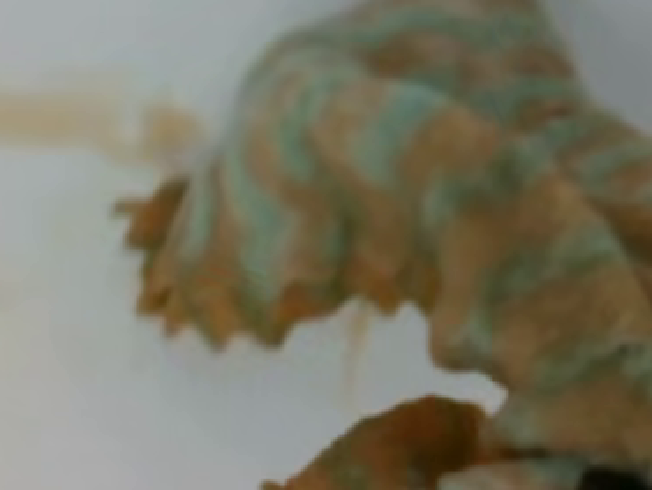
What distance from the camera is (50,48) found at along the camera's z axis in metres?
0.177

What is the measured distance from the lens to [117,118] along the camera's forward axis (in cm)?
18.1

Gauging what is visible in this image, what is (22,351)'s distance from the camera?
188 millimetres

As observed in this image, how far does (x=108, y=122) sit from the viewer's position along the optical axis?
0.181m

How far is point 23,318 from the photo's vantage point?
0.187m

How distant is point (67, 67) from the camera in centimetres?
17.8

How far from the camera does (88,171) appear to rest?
0.599 ft

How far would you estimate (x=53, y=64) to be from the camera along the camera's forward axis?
178mm
